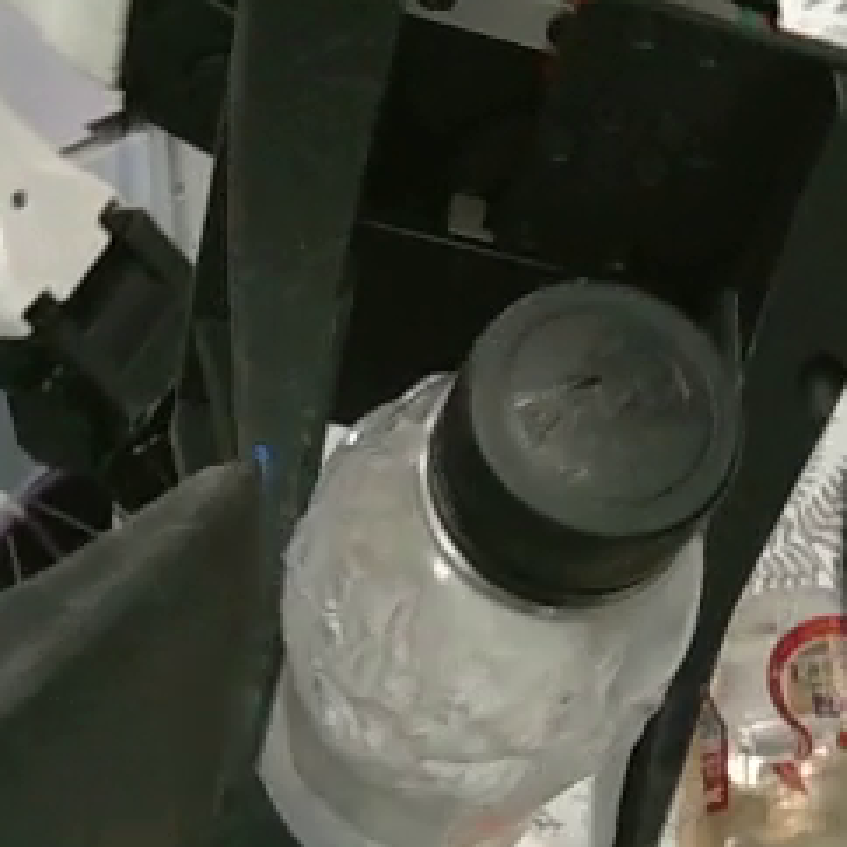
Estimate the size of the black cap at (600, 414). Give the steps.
True size ≈ 3.5 cm
Edges: (504, 590), (662, 302)
Size in pixels = sqrt((662 - 504)^2 + (590 - 302)^2) = 328 px
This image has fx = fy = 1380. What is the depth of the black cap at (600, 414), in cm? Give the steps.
Distance from the camera = focal length * true size / size in pixels = 1380 * 3.5 / 328 = 14.7 cm
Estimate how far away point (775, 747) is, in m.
0.419
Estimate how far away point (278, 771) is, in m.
0.195
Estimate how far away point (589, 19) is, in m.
0.198
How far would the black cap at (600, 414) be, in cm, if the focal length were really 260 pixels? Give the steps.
Distance from the camera = focal length * true size / size in pixels = 260 * 3.5 / 328 = 2.8 cm
